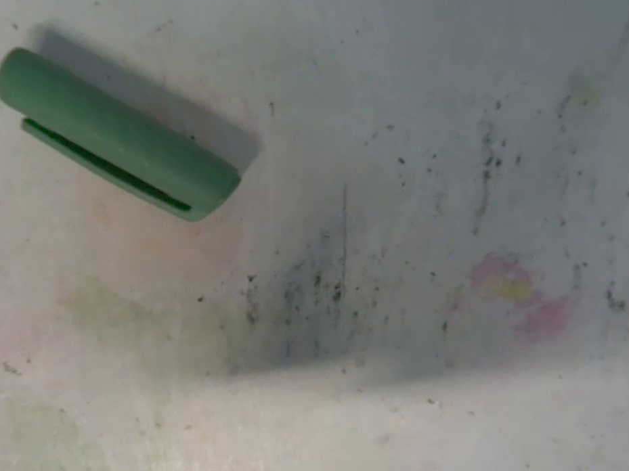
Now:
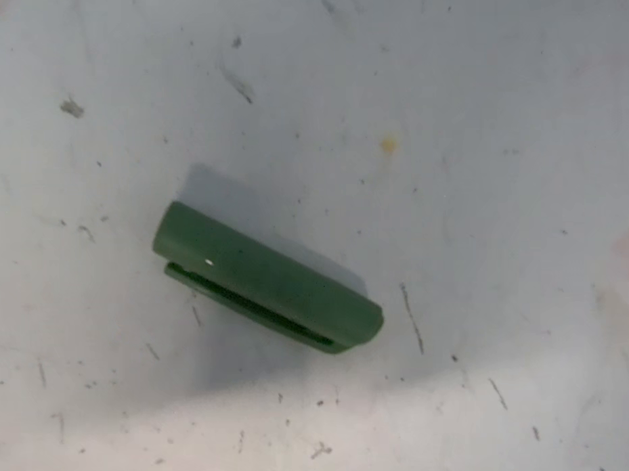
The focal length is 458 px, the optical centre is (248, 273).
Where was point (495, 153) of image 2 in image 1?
out of view
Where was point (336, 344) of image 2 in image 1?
moved
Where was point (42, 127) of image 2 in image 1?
out of view
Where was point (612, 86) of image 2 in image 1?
out of view
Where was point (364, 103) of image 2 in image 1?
out of view
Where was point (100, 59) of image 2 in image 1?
out of view
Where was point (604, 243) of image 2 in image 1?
out of view
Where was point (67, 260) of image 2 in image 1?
out of view
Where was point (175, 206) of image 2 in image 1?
moved
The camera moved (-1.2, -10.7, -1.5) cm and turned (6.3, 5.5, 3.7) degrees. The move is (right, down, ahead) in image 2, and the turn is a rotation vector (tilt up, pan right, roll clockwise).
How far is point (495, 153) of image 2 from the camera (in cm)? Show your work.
In image 1: out of view, so can't triangulate
Depth ≈ 11.8 cm
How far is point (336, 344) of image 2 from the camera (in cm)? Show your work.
In image 1: it moved, so can't triangulate
Depth ≈ 11.6 cm
